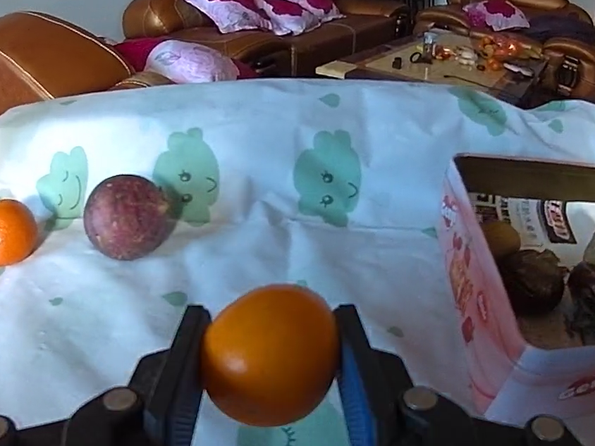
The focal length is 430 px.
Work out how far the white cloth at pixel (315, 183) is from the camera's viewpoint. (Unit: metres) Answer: 0.274 m.
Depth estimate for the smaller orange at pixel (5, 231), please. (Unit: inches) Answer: 9.0 in.
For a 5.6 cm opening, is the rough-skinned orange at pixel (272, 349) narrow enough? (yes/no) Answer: Yes.
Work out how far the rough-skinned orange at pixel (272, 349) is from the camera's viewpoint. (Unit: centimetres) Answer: 9.3 cm.
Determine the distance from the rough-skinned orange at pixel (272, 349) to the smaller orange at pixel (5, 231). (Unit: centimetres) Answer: 21.2 cm.
